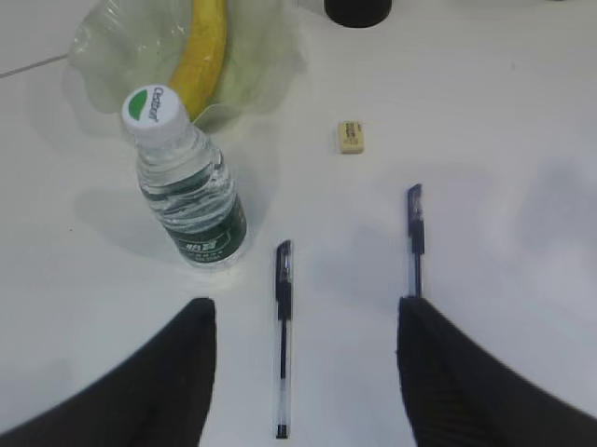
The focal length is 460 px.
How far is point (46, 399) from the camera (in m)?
0.345
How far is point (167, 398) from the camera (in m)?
0.082
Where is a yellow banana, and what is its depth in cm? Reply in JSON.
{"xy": [201, 51], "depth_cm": 46.4}
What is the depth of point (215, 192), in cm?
29.8
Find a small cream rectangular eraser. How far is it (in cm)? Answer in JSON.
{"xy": [350, 136], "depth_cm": 44.2}
